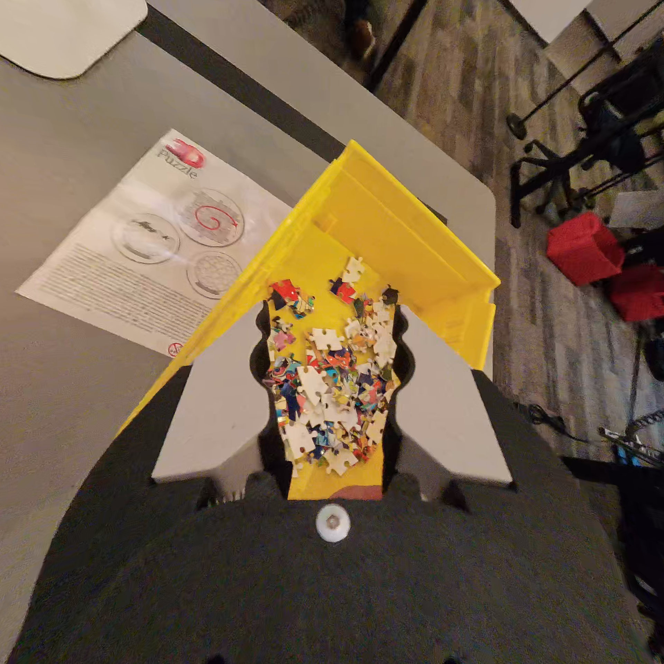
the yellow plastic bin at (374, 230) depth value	31 cm
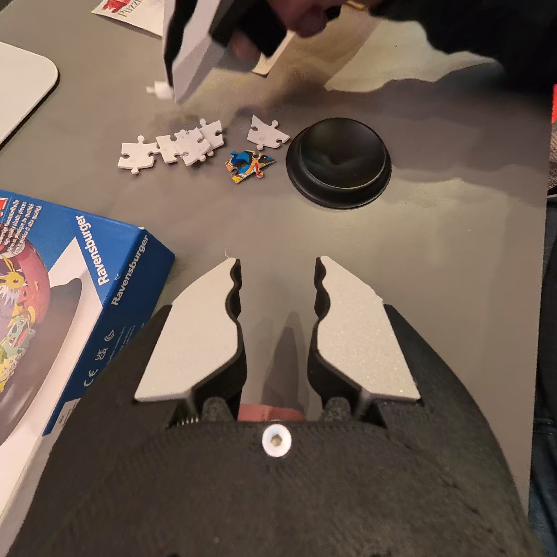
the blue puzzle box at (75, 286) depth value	12 cm
